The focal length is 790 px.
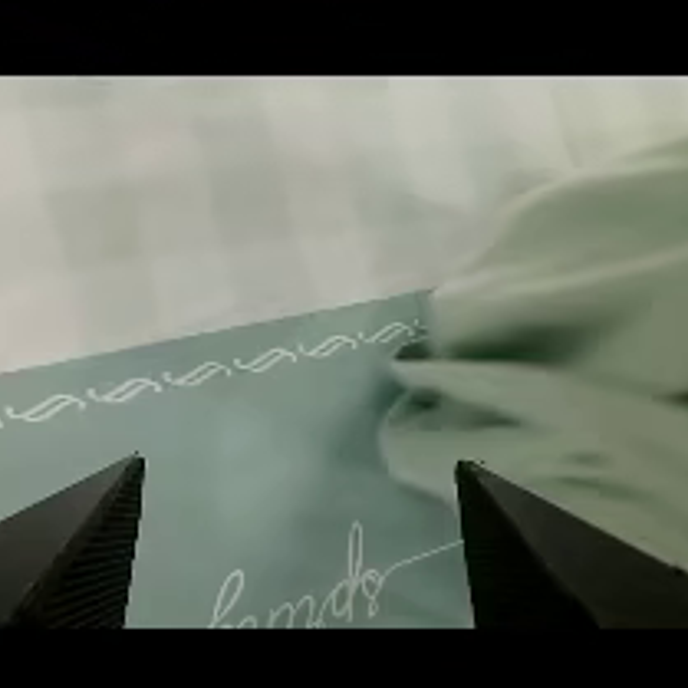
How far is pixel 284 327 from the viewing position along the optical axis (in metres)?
0.383

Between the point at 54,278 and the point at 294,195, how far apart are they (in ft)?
0.413

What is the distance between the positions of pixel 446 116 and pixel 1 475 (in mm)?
300

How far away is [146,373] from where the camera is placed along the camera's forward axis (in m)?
0.350

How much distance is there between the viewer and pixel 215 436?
357 millimetres

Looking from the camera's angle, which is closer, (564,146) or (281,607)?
(281,607)

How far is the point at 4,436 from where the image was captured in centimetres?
32.0

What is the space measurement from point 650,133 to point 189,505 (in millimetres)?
378

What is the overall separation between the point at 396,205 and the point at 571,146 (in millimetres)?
134

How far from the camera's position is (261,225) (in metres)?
0.388

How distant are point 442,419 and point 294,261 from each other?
0.109 metres

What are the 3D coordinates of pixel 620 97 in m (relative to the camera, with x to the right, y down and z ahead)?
(0.175, -0.157, 0.515)

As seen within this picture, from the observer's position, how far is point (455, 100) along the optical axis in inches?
17.98

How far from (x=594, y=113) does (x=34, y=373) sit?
0.368m

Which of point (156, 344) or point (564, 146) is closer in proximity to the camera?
point (156, 344)

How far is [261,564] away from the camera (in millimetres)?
354

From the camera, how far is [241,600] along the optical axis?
1.137 ft

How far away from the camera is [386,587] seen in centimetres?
37.7

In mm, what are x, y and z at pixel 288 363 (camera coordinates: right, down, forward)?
(-27, 10, 380)

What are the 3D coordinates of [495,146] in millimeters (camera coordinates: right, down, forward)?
(87, -114, 462)

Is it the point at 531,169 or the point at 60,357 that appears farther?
the point at 531,169
